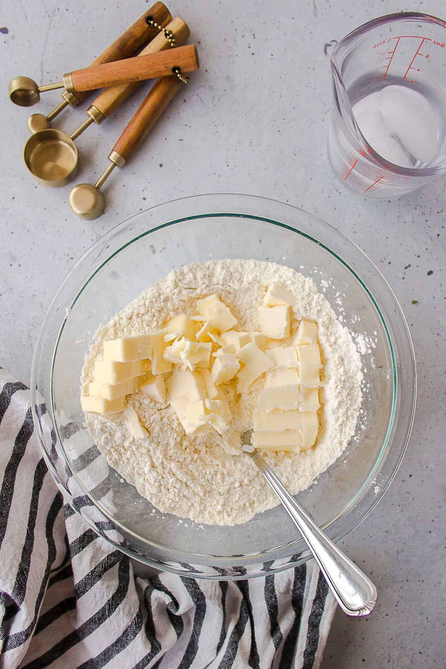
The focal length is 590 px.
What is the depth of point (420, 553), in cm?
43.7
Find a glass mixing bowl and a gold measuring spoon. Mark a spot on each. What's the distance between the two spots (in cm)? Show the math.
Glass mixing bowl: at (154, 261), depth: about 41.0 cm
Gold measuring spoon: at (109, 73), depth: about 40.8 cm
Gap in the image plane: about 13.3 cm
Depth gap = 41.0 - 40.8 = 0.2 cm
Distance = sqrt(gap in the image plane^2 + depth gap^2) = sqrt(13.3^2 + 0.2^2) = 13.3 cm
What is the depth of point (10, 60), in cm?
44.1
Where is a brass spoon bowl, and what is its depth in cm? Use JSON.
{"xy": [51, 157], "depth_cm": 43.7}
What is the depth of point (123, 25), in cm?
43.6
